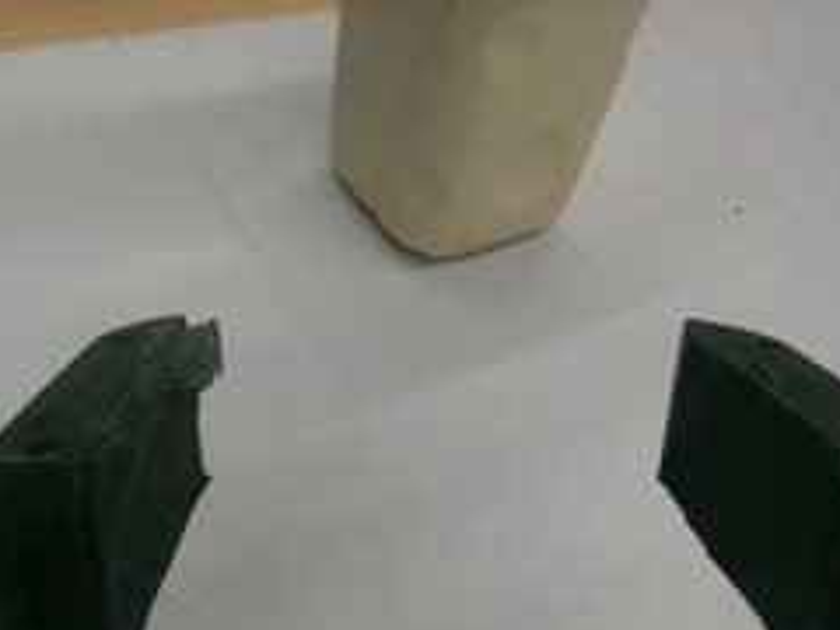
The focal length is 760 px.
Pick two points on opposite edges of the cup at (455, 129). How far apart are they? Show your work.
Actual size ≈ 9.9 cm
Edges: (330, 129), (600, 129)
Size in pixels = 600 - 330 = 270 px
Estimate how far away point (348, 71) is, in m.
0.268
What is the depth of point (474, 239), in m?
0.285
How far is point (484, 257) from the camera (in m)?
0.302
